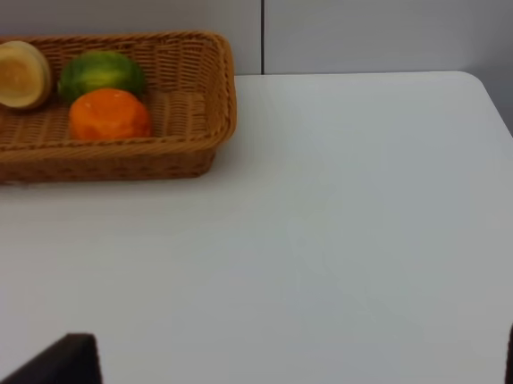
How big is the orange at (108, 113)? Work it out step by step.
True size: about 7.0 cm
Opposite edges: (70, 113), (148, 113)
Size in pixels = 148 - 70 = 78 px
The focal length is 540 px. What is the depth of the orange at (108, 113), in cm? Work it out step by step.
Depth = focal length * true size / size in pixels = 540 * 7.0 / 78 = 48.5 cm
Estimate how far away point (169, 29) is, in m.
0.624
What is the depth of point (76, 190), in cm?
52.8
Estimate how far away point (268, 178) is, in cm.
54.7
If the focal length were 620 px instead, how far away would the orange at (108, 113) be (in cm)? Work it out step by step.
Depth = focal length * true size / size in pixels = 620 * 7.0 / 78 = 55.6 cm
